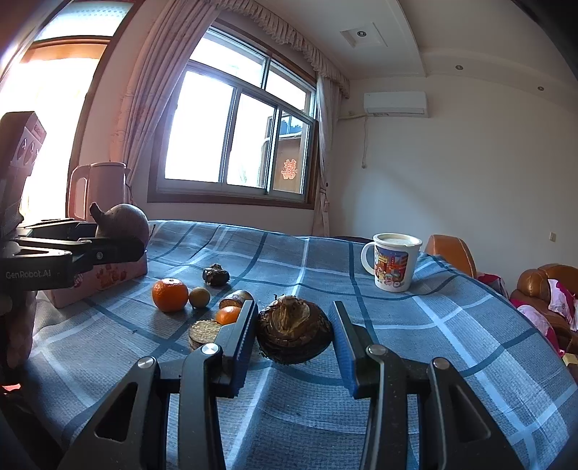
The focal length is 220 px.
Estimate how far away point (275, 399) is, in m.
0.13
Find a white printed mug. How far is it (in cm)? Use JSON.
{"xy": [393, 262], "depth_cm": 36.7}
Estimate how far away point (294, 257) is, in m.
0.49
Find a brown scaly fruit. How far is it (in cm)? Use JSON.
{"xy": [294, 334], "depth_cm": 9.9}
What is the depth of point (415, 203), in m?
2.12
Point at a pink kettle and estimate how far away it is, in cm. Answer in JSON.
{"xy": [104, 189], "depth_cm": 41.8}
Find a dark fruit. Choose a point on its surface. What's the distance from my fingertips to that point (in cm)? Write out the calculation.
Where the fingertips would meet: pixel (293, 310), depth ≈ 12.9 cm
Dark fruit: pixel (215, 275), depth ≈ 32.6 cm
Forward = object depth - fingertip depth = 32.6 - 12.9 = 19.7 cm
Right of the fingertips ≈ -11.7 cm
Down from the fingertips ≈ 0.4 cm
Distance = √(forward² + right² + down²) = √(19.7² + (-11.7)² + 0.4²) = 22.9 cm
